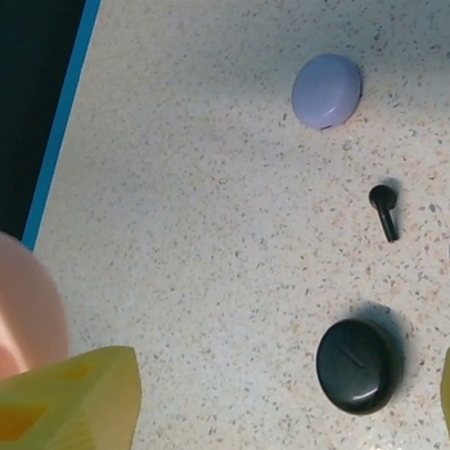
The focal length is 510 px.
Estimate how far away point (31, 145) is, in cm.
69.1
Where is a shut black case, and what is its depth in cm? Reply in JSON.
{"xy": [358, 365], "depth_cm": 25.7}
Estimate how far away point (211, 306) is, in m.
0.376
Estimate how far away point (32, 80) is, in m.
0.679
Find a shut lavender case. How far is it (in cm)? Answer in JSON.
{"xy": [327, 90], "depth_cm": 31.2}
